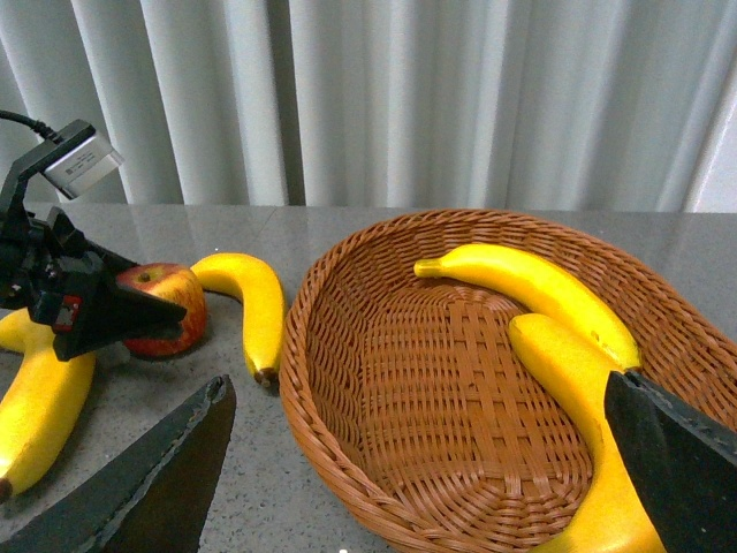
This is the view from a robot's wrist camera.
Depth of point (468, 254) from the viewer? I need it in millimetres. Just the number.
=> 404
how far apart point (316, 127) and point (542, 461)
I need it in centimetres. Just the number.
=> 48.5
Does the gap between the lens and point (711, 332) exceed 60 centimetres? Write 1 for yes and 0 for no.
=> 0
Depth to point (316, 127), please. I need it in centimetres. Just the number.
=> 59.7
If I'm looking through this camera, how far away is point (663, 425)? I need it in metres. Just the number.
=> 0.082
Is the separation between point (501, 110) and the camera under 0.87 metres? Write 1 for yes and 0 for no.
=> 1
